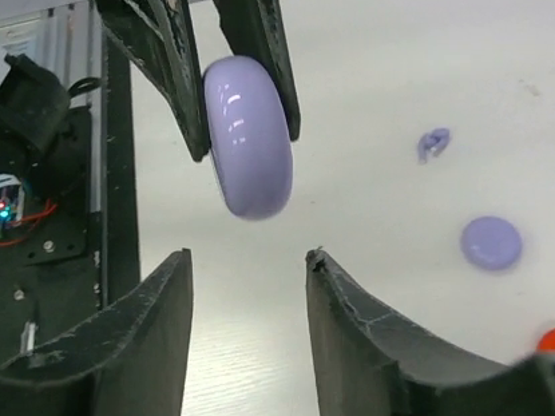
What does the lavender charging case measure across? ~0.8in
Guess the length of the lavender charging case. ~1.8in
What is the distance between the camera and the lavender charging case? ~5.3in
